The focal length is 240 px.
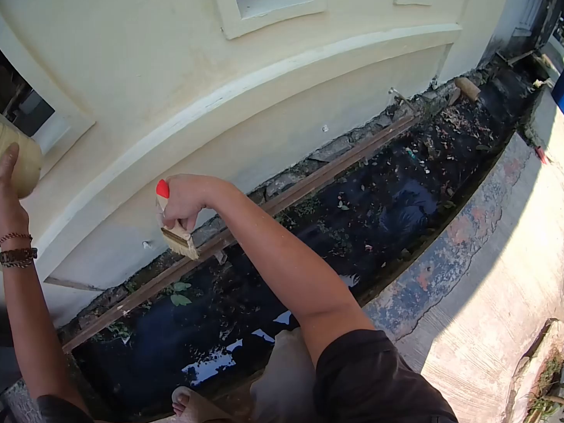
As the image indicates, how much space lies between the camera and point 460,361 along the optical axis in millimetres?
469

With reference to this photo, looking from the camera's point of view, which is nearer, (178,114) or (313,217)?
(178,114)

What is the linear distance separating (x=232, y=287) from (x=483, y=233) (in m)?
0.975

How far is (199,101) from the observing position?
0.377 metres

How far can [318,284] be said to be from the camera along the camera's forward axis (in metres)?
0.271

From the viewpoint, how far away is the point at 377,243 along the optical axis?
0.923 meters

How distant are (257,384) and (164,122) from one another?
444mm

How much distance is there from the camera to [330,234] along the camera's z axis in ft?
3.102

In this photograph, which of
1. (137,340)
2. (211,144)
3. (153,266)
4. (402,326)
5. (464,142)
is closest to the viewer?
(211,144)

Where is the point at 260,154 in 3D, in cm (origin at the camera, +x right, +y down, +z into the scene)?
(-5.7, -15.1, 62.3)

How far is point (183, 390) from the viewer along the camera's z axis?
1.595ft

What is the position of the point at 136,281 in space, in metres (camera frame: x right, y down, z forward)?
(-0.533, 0.254, 0.730)

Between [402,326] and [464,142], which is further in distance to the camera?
[464,142]

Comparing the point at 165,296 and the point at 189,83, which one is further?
the point at 165,296

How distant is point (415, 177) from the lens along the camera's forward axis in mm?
1007

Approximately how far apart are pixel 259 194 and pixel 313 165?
21.5cm

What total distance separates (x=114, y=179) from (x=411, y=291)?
30.32 inches

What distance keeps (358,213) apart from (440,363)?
2.214 ft

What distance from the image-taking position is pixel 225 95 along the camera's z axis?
1.276 ft

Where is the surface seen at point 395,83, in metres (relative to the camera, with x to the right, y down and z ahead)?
(0.427, -0.483, 0.726)

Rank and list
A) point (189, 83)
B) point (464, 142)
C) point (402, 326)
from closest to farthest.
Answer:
point (189, 83) < point (402, 326) < point (464, 142)

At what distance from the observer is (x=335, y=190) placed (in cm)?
101.5

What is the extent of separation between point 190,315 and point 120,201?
65.3 centimetres
